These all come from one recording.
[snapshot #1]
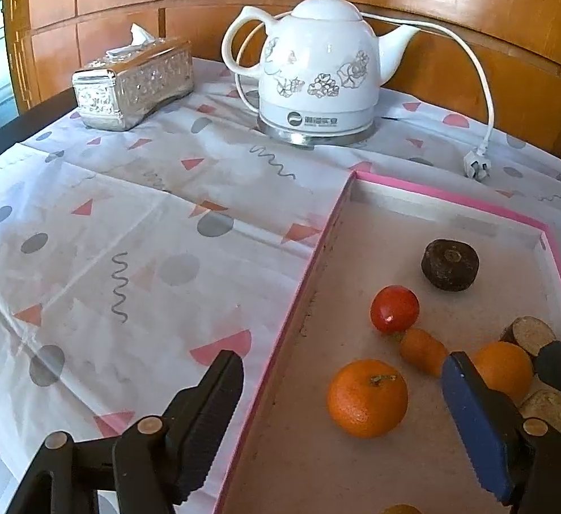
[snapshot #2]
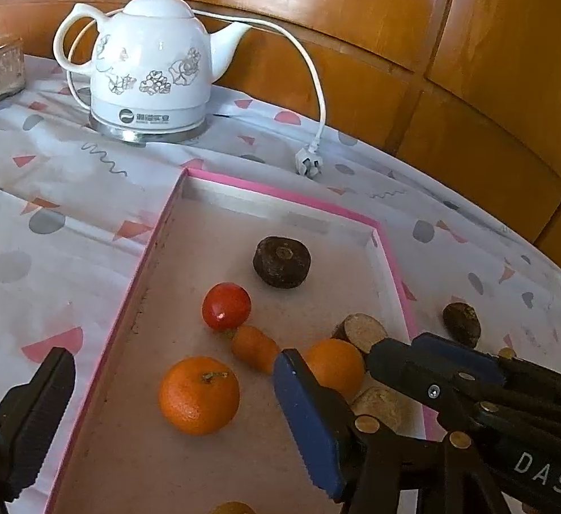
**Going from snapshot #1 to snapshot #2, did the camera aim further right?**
Yes

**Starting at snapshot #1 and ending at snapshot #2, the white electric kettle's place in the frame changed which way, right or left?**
Left

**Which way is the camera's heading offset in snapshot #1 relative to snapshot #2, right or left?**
Left

